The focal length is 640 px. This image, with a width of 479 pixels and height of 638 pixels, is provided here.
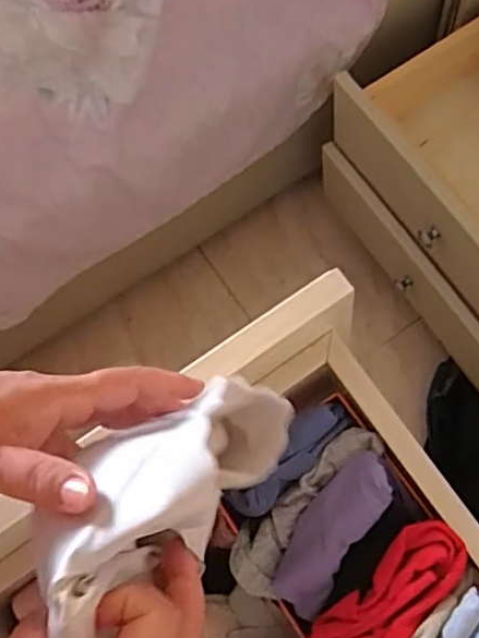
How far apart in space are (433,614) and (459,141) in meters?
0.578

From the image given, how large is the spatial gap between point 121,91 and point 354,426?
1.436 feet

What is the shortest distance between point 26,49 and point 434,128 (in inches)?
18.51

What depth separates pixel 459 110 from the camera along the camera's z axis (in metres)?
0.784

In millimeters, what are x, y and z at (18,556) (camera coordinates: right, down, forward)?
(-159, 177, 505)

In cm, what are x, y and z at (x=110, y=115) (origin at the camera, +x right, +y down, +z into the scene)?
(-13.0, -21.8, 71.5)

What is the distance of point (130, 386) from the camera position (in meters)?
0.367

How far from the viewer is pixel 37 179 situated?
0.730 meters

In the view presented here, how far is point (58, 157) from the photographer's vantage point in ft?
2.385

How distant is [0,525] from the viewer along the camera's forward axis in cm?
45.1

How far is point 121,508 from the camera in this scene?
30.4 centimetres

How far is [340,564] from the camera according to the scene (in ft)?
1.573

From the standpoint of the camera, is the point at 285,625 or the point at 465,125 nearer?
the point at 285,625

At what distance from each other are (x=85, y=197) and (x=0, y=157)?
0.092 metres

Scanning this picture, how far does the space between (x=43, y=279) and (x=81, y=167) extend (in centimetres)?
15.2

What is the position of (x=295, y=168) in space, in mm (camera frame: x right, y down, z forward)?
(93, -232, 985)

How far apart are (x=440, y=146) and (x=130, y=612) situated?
67.5cm

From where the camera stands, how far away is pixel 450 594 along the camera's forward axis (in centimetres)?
44.3

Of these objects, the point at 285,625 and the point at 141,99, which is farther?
the point at 141,99

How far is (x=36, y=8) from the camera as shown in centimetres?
66.1
